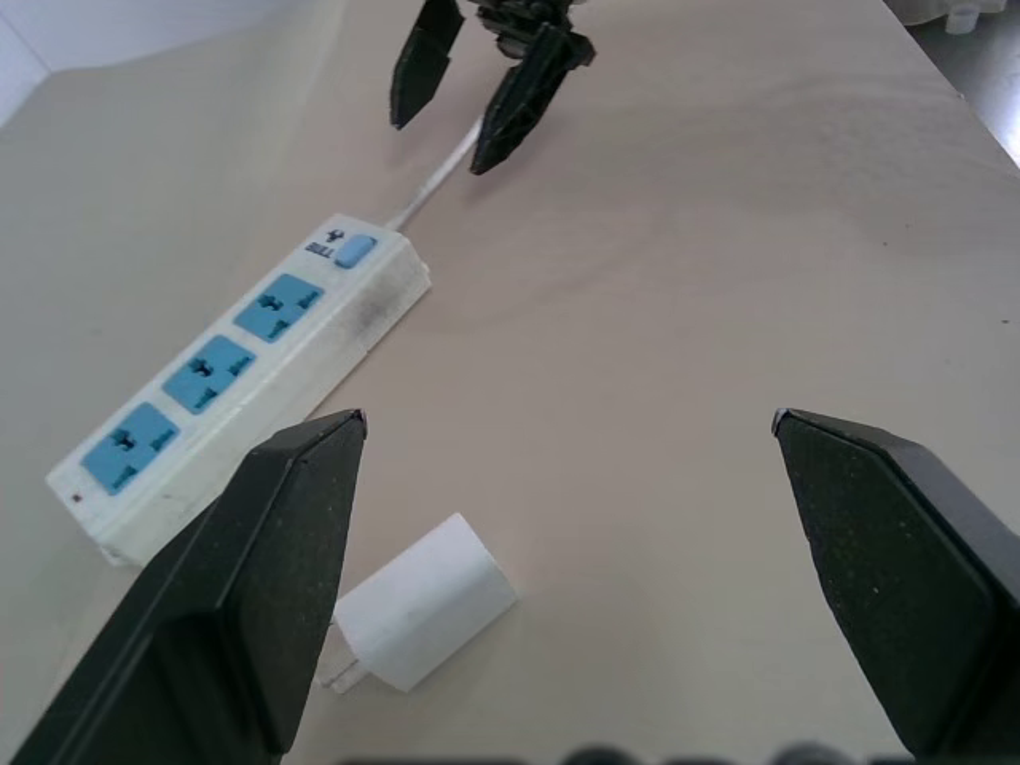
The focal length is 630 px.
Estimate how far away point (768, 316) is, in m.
0.238
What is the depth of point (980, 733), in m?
0.062
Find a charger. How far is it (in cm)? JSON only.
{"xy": [424, 603], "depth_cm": 17.8}
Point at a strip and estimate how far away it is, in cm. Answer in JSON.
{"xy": [239, 384], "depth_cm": 25.7}
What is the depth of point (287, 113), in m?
0.490
